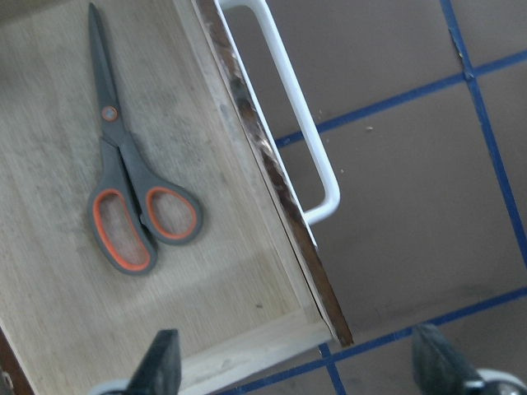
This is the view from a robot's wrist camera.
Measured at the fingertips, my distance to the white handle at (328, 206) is 0.117 metres.
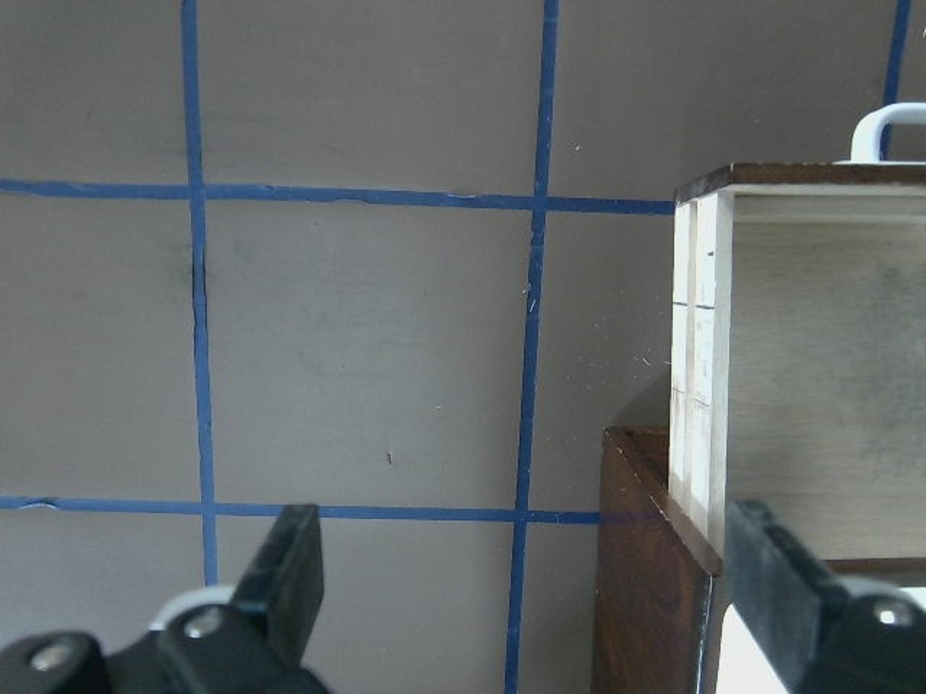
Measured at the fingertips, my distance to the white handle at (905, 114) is 0.306 metres.
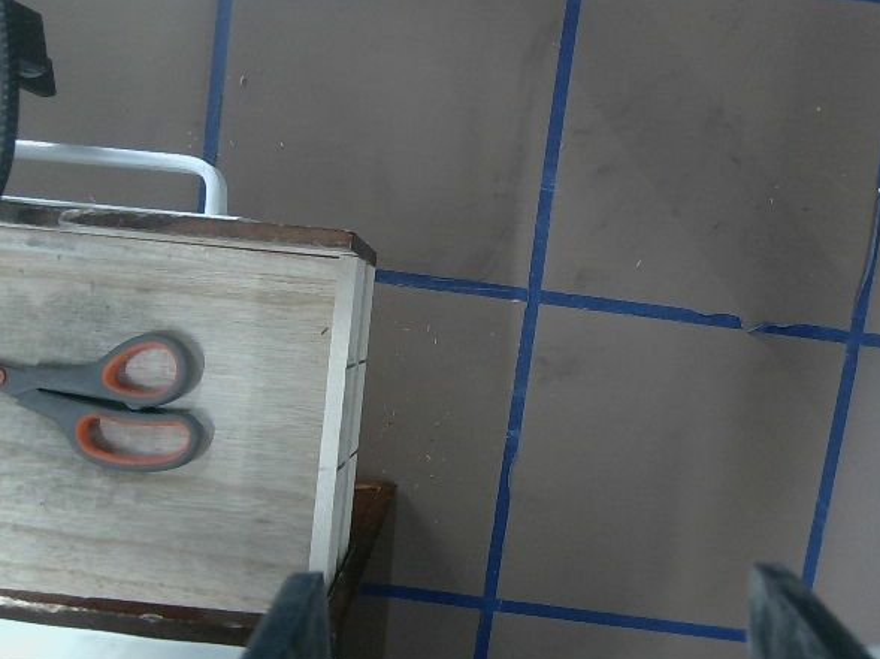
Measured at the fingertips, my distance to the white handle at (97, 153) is 0.326 metres.
